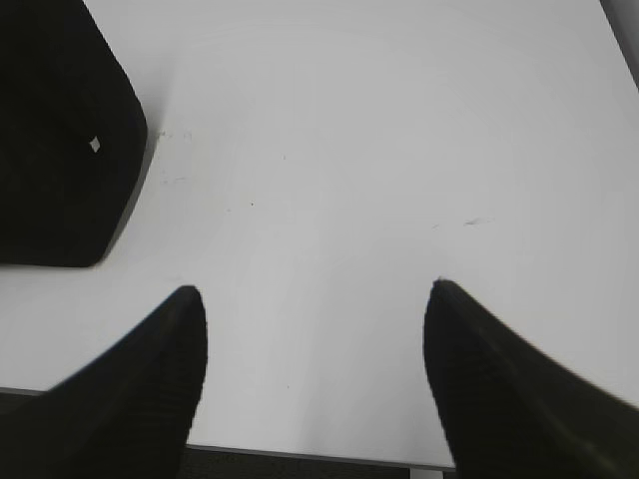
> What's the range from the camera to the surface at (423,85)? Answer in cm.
49.8 cm or so.
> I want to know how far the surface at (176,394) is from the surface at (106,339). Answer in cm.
It's about 29.3 cm.
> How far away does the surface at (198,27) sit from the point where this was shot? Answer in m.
Around 0.567 m.
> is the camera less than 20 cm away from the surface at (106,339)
No.
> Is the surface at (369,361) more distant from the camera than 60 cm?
No.
